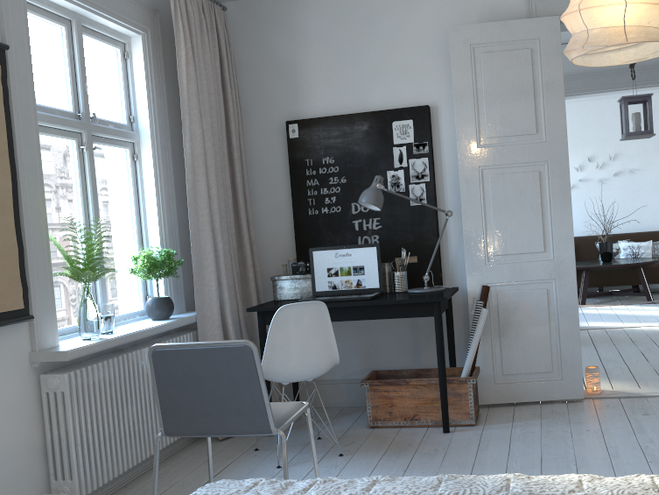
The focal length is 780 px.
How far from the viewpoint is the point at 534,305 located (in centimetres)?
470

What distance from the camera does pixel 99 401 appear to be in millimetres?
3502

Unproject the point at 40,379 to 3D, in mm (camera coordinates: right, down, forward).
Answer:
(-1218, 559, 3315)

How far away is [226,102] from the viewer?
4.98m

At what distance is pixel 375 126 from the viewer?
4.98 m

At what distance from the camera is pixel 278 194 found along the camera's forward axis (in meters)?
5.23

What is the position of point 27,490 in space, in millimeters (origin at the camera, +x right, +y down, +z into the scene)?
(-1238, 996, 3213)

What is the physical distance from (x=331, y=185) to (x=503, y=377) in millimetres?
1641

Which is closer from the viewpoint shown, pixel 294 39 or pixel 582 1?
pixel 582 1

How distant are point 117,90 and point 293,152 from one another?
4.00 ft

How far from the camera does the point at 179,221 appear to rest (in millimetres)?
4748

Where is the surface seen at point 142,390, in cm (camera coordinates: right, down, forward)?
(-93, 71, 387)

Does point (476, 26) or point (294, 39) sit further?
point (294, 39)

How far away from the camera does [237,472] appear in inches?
152

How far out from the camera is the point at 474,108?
4718 millimetres

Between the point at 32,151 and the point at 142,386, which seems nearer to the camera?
the point at 32,151

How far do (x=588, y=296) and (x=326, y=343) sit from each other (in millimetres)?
6743

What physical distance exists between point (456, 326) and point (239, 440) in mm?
1539

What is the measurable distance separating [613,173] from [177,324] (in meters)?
8.76

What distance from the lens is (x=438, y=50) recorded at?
4.92 m

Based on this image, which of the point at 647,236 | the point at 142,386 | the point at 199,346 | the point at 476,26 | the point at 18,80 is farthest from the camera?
the point at 647,236

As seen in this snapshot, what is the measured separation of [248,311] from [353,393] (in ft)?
3.54

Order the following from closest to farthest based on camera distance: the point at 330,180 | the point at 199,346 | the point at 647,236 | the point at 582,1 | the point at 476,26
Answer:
the point at 582,1, the point at 199,346, the point at 476,26, the point at 330,180, the point at 647,236
